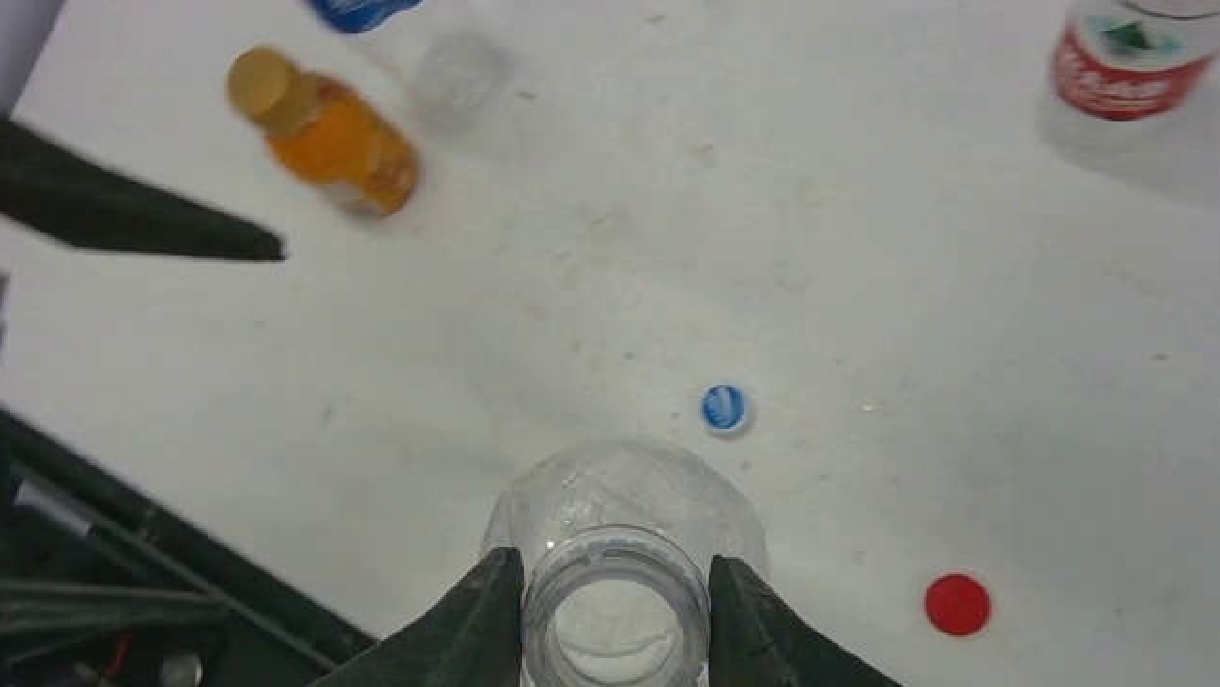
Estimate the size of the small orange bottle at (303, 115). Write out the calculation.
Physical size ≈ 12.3 cm
Opposite edges: (238, 58), (405, 204)
Apparent size = √((405 − 238)² + (204 − 58)²) = 222 px
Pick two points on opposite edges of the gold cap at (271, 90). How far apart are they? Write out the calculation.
Physical size ≈ 3.6 cm
Opposite edges: (249, 117), (294, 64)
Apparent size = √((294 − 249)² + (117 − 64)²) = 70 px
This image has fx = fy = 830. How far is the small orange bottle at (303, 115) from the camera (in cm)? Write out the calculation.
Distance from the camera = focal length × physical size / apparent size = 830 × 12.3 / 222 = 46.0 cm
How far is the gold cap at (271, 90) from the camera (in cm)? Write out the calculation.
Distance from the camera = focal length × physical size / apparent size = 830 × 3.6 / 70 = 42.7 cm
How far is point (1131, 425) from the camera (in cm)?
42.4
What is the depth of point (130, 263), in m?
0.587
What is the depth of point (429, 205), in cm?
53.4
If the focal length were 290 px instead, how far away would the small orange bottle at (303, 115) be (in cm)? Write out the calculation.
Distance from the camera = focal length × physical size / apparent size = 290 × 12.3 / 222 = 16.1 cm
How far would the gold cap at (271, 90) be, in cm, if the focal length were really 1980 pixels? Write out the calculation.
Distance from the camera = focal length × physical size / apparent size = 1980 × 3.6 / 70 = 101.8 cm
